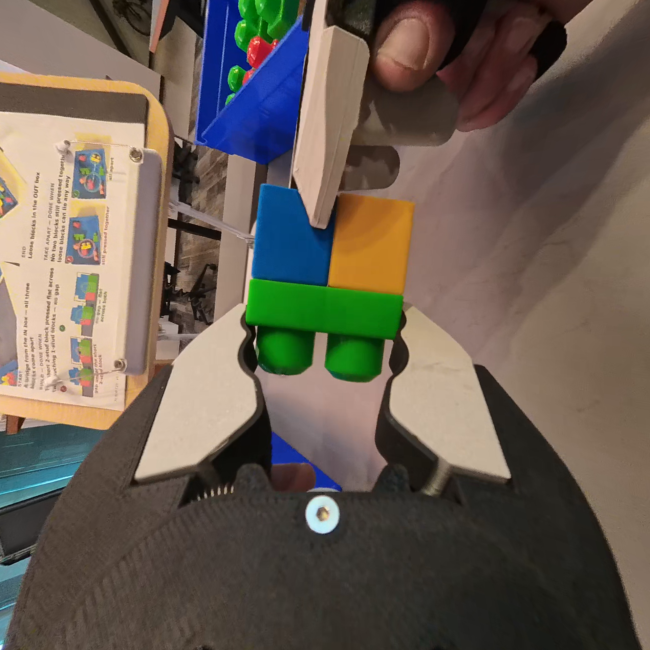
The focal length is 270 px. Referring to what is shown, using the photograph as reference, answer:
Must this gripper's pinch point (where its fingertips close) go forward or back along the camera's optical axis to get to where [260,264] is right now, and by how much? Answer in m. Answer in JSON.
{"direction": "back", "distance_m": 0.034}

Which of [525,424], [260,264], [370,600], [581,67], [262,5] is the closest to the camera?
[370,600]

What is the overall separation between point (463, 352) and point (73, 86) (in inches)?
16.10

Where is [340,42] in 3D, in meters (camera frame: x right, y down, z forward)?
(0.005, -0.084, 0.081)

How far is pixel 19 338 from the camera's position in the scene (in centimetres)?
27.5

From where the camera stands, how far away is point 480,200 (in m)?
0.19

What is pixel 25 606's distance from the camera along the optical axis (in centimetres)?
4.2

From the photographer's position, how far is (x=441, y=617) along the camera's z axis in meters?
0.04

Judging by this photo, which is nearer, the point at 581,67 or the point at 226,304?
the point at 581,67

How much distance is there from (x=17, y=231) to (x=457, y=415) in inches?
16.11

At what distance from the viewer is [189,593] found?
40mm

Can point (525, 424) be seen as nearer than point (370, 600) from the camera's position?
No

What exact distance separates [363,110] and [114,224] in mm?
276

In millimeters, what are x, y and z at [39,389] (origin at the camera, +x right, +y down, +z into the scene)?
(-294, 66, 280)

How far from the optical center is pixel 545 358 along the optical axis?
0.515ft

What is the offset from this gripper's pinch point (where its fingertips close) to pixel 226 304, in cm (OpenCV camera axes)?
(-19.2, -3.0, 39.3)

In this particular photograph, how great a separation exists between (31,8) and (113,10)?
1.25 m

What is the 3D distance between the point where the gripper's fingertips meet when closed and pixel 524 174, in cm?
15.1

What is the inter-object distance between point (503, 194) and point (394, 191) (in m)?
0.09

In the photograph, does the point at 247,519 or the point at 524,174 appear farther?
the point at 524,174

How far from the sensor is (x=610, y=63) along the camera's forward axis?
14.2 centimetres

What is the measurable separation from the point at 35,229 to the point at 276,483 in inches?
13.76

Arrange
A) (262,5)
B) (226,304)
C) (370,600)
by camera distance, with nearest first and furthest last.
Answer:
(370,600) < (262,5) < (226,304)

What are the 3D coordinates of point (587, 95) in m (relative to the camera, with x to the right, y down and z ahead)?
(0.143, -0.124, 0.148)

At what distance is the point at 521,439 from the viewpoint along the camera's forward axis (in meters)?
0.07

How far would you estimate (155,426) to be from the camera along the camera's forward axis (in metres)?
0.07

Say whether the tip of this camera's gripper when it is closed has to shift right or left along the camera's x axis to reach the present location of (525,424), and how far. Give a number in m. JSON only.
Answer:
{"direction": "right", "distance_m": 0.051}
